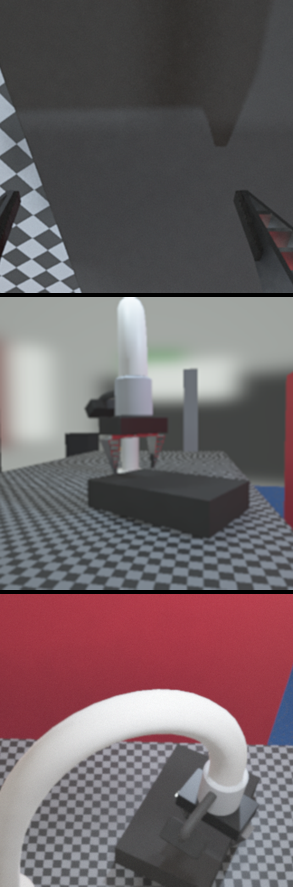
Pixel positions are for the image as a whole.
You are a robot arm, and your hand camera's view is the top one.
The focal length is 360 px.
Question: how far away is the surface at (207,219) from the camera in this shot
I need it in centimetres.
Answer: 16.1 centimetres

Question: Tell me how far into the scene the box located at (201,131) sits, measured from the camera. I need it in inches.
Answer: 5.3 inches

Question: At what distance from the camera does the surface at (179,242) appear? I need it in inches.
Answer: 6.6 inches

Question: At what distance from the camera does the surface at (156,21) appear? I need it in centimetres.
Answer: 11.3 centimetres

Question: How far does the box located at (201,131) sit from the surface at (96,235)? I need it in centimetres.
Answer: 6.8 centimetres

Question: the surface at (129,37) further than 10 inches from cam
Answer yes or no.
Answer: no

